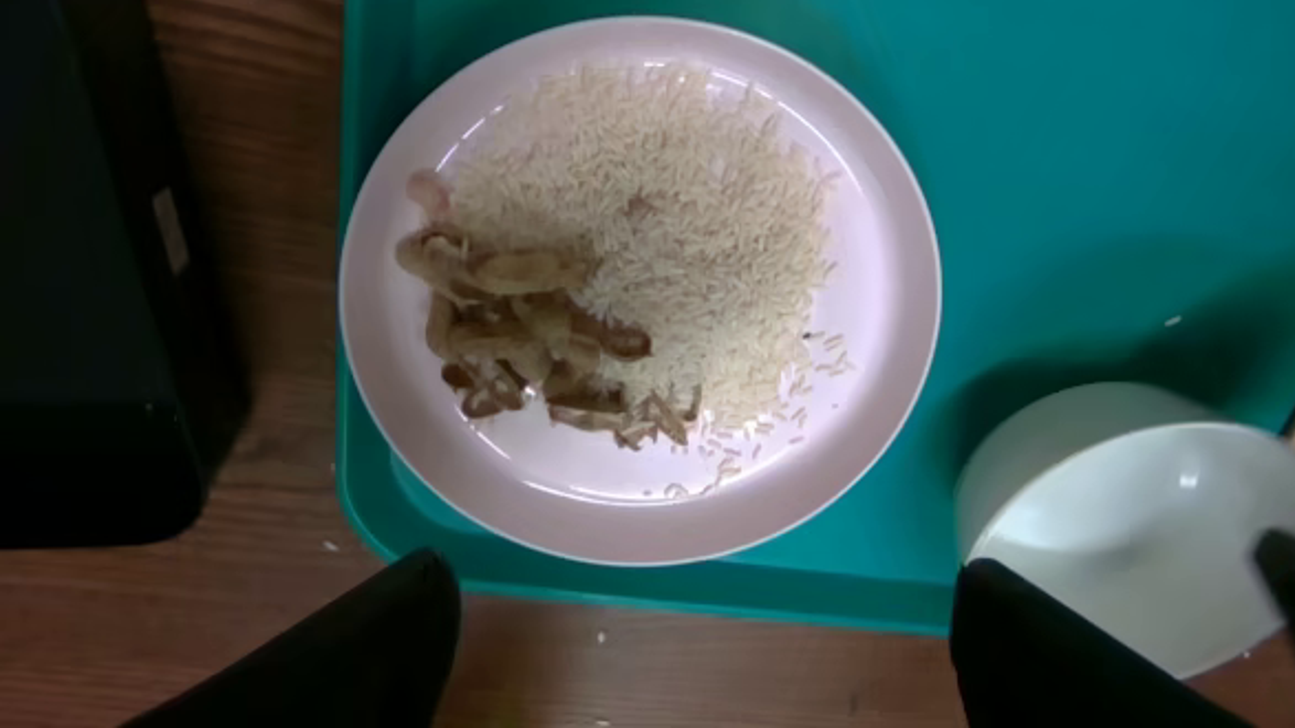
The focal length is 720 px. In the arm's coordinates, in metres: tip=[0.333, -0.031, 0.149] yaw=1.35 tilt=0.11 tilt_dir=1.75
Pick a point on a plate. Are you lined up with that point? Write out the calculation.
Plate: at (883, 223)
Going straight down, the gripper lands at: (660, 267)
Offset right in the picture ≈ 0.070 m
Offset up in the picture ≈ 0.012 m
Picture right, in the arm's axes = (cos(yaw), sin(yaw)) = (cos(1.35), sin(1.35)) = (0.219, 0.976)
Picture up, in the arm's axes = (-sin(yaw), cos(yaw)) = (-0.976, 0.219)
Move = offset right × picture right + offset up × picture up = 0.070 × (0.219, 0.976) + 0.012 × (-0.976, 0.219) = (0.004, 0.071) m
Goal = tip + move = (0.333, -0.031) + (0.004, 0.071) = (0.337, 0.040) m
Length of the move = √(0.004² + 0.071²) = 0.071 m
Lined up (within 0.02 m)? 0.071 ≥ 0.02, so no
